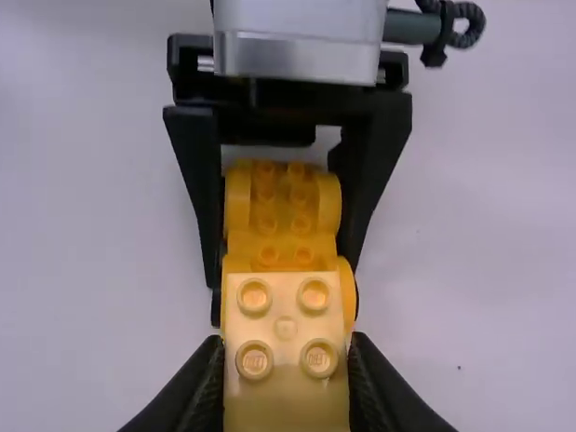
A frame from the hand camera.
From where the picture was taken, the paler yellow brick at (287,343) is about 93 mm away.
In camera coordinates, point (182,187) has a depth of 203 mm.
In the real scene, point (55,194) and the paler yellow brick at (287,343) are separated by 163 mm, point to point.
Of point (27,285) and point (55,194), the camera is farther from point (55,194).
The estimated depth of point (204,297) from the camera is 172 mm.
The distance from point (76,253) to point (332,222) is 124 mm.
The straight-line distance between point (182,187) and point (204,297) is 66 mm.
From the look of it, point (168,344) is 159 mm from the camera.
